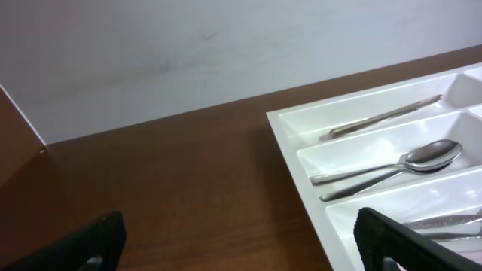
Question: how much to nudge the hand left or right for the metal spoon at (439, 147)
[centimeters] A rough figure will do. Tell me briefly.
Answer: For the metal spoon at (439, 147): 26 cm to the right.

Question: Could you work out how far sideways the hand needs to shift to line up with the thin metal utensil at (402, 111), in centimeters? A rough figure will do. Tell me briefly.
Answer: Around 28 cm to the right.

Question: The metal spoon at (439, 147): how far in front of the fingers, along the direction the hand points, in centimeters? A rough figure will do. Tell me briefly.
Answer: About 21 cm along the axis.

Question: the depth at the thin metal utensil at (402, 111), in centimeters? A rough figure will do. Tell me briefly.
Answer: Close to 43 cm.

